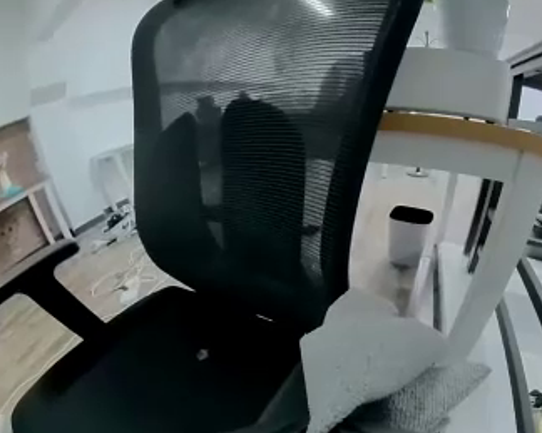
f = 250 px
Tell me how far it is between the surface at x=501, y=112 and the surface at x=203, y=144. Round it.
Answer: 40cm.
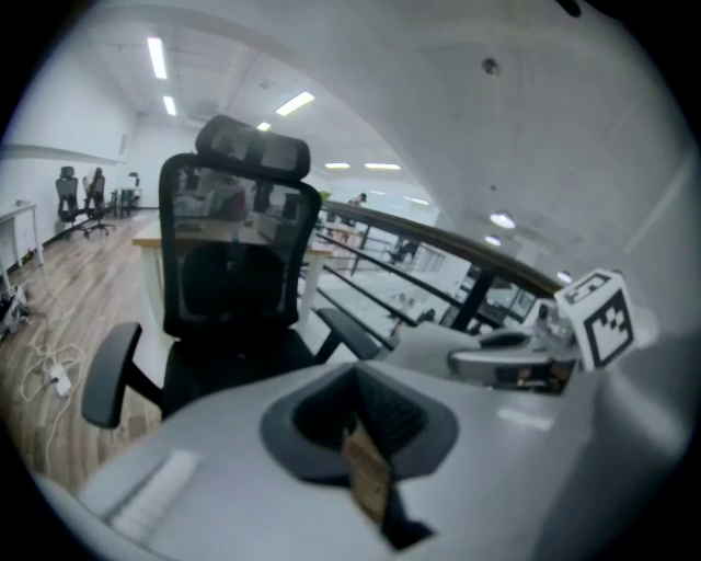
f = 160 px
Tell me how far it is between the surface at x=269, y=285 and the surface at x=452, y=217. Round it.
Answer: 570cm.
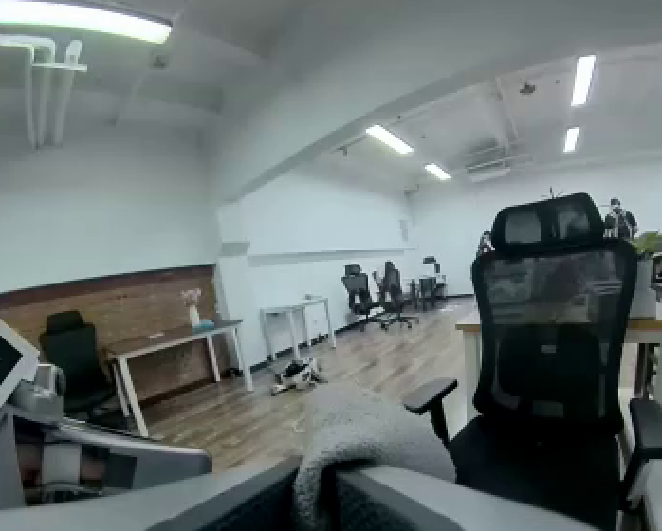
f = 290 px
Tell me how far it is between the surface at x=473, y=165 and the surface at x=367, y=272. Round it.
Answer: 336cm.
